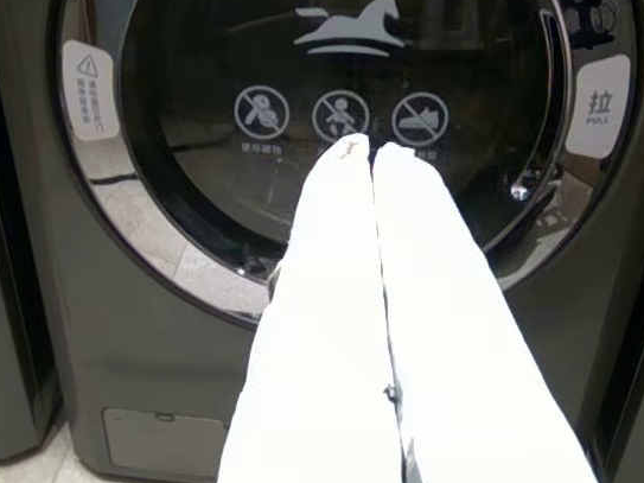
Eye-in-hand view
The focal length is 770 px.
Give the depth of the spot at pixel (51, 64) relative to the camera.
About 70.6 cm.
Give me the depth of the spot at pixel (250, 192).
About 77.8 cm.
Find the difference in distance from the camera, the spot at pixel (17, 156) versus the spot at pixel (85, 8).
About 10.5 cm.
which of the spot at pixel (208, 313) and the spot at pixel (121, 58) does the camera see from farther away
The spot at pixel (208, 313).
